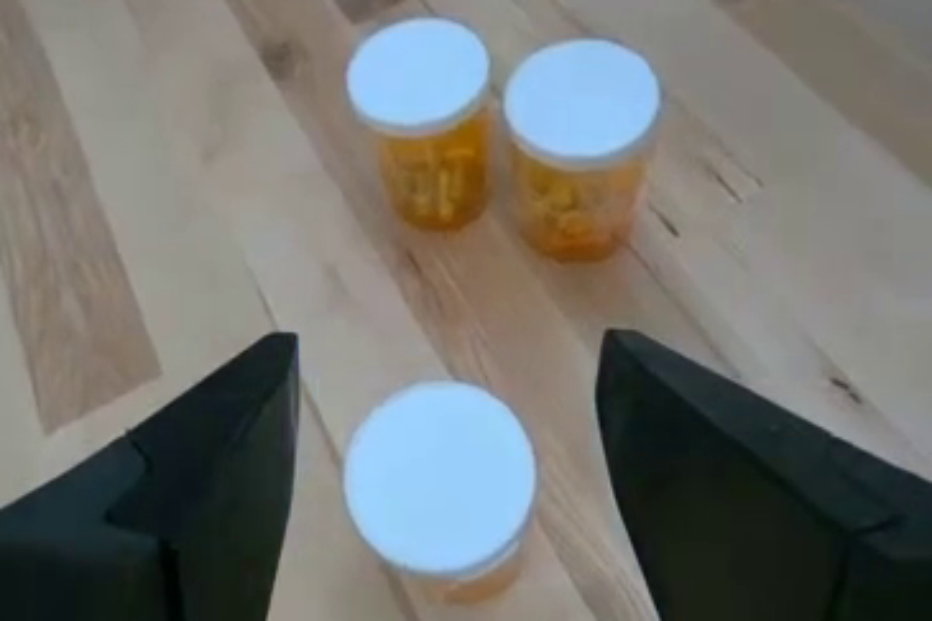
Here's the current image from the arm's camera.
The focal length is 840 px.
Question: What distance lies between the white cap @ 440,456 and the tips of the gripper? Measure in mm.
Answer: Close to 94 mm.

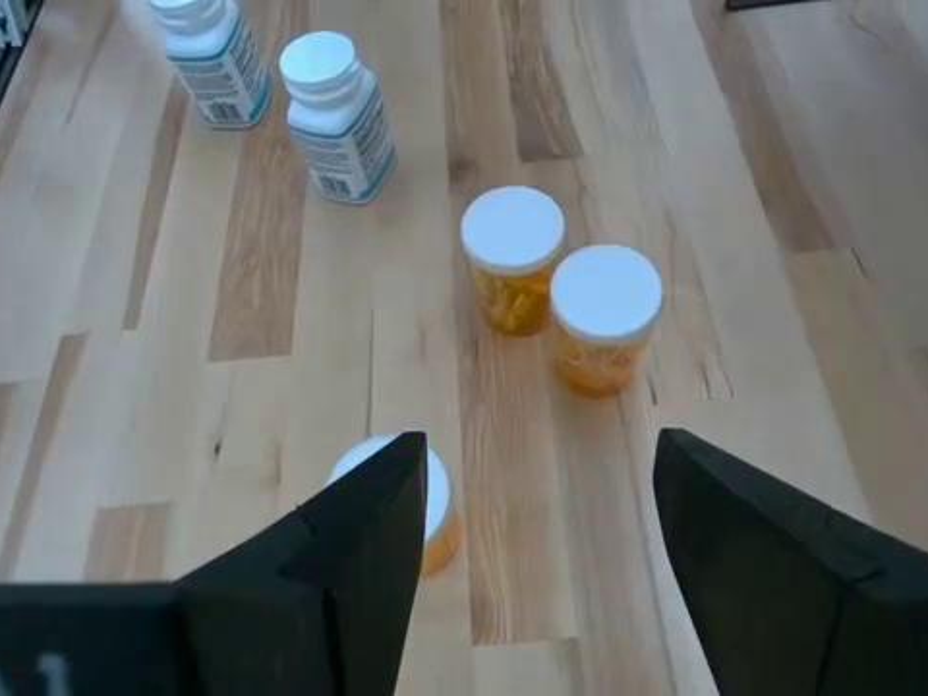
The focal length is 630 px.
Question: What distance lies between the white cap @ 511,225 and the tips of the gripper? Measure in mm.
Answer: Close to 184 mm.

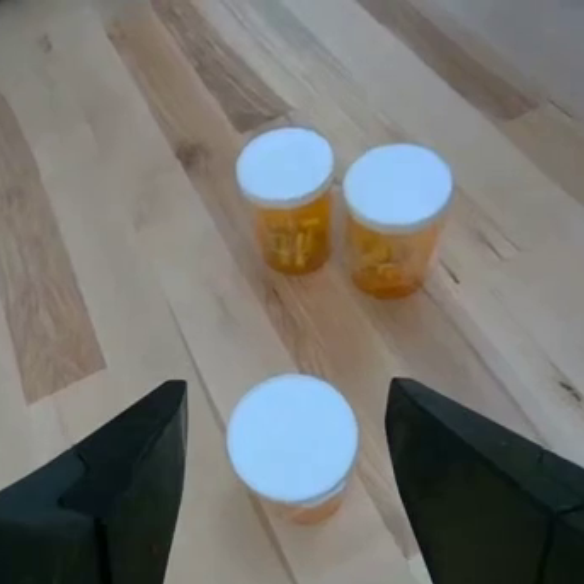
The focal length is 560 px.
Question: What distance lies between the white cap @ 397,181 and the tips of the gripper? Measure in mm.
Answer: Close to 160 mm.

